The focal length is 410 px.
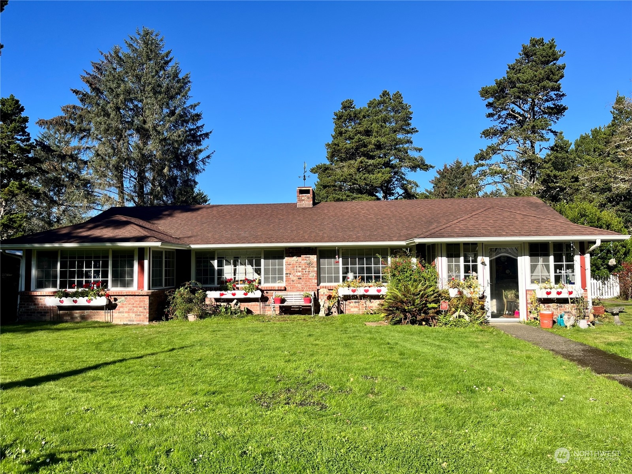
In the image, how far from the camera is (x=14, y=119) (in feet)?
62.7

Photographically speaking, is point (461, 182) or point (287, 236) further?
point (461, 182)

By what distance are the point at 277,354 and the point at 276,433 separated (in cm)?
353

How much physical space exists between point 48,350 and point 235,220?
979 cm

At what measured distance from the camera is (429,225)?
1523cm

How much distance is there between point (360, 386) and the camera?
582 centimetres

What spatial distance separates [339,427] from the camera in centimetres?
446

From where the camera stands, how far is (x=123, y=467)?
3.68 m

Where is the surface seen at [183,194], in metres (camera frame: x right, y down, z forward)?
(-10.38, -3.29, 31.75)

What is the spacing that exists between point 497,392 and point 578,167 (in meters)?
26.0

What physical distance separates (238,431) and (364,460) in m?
1.41

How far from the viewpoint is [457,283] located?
39.3 ft

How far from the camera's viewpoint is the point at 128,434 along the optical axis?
4.29m

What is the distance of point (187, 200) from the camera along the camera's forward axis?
32.1 metres

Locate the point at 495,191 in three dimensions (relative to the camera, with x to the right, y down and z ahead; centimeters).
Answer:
(1651, -415, 3731)

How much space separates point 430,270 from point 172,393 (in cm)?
899

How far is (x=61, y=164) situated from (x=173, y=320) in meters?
22.4

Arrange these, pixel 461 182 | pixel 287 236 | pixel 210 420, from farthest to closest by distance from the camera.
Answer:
pixel 461 182
pixel 287 236
pixel 210 420

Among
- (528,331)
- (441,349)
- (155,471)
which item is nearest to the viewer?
(155,471)

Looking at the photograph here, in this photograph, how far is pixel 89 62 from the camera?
102 ft

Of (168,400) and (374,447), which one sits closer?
(374,447)

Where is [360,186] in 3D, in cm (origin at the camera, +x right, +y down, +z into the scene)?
(357, -408, 3297)
